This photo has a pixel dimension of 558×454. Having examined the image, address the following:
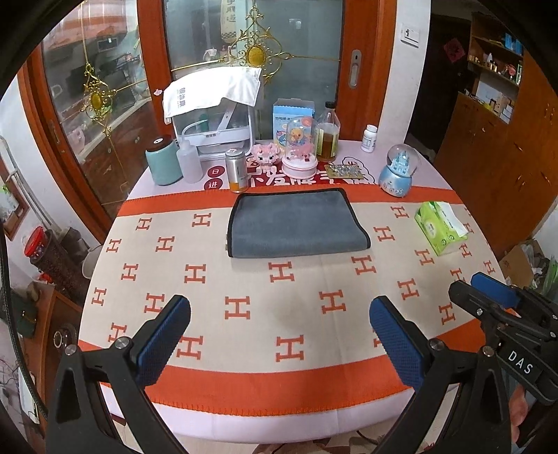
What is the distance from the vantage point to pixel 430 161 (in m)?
2.074

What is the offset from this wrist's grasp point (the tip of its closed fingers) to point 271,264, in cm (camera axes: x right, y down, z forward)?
(-1.3, 2.1, 29.7)

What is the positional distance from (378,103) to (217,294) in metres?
0.851

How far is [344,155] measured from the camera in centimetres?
70.2

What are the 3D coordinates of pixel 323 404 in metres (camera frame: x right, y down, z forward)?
(0.072, 0.268, 0.261)

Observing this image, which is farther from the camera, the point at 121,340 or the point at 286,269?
the point at 286,269

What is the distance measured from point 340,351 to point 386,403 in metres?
0.139

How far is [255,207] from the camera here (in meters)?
0.511

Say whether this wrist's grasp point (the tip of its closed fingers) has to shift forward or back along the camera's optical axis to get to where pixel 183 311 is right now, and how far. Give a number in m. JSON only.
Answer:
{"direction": "back", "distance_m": 0.029}

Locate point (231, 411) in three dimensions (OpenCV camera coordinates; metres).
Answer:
(-0.073, 0.278, 0.253)

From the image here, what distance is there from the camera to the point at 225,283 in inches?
15.79

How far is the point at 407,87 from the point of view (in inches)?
22.94

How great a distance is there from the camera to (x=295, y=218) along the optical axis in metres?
0.491

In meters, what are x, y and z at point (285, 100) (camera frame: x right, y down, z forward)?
(0.024, -0.409, 0.555)

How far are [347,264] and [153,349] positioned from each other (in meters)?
0.407

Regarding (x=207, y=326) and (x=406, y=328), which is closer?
(x=406, y=328)

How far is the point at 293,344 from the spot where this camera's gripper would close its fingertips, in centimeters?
24.8

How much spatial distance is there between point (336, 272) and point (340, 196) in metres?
0.213

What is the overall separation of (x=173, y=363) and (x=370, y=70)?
40.20 inches

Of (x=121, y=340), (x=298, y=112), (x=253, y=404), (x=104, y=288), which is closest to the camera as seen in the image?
(x=121, y=340)

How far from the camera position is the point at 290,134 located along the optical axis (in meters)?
0.613

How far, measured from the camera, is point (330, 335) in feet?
1.108

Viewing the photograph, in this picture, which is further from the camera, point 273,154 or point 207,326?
point 273,154

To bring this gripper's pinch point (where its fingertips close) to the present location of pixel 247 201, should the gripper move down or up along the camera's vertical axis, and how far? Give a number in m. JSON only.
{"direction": "up", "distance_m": 0.123}

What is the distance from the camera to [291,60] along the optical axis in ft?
1.828

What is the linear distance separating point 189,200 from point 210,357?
0.407m

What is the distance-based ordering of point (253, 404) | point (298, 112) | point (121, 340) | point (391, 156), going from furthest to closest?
1. point (298, 112)
2. point (391, 156)
3. point (253, 404)
4. point (121, 340)
